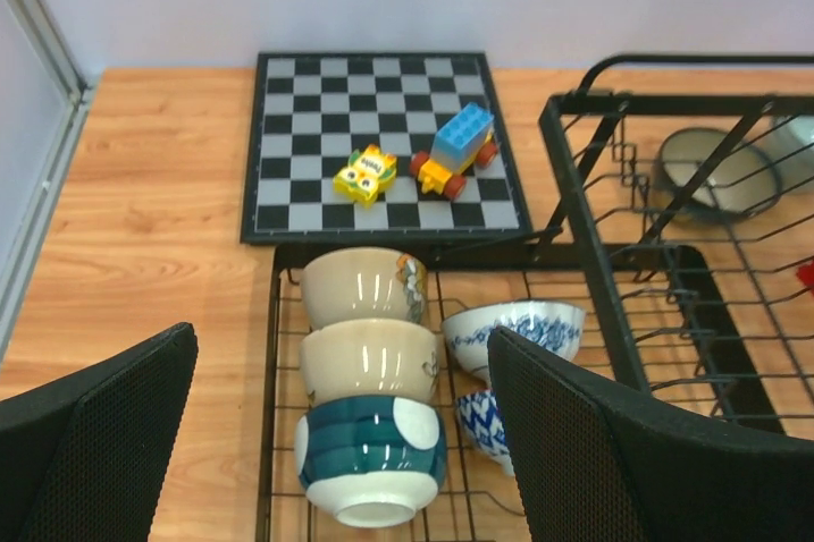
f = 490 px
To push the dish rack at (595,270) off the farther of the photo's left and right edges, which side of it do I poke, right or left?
right
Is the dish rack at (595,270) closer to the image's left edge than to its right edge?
no
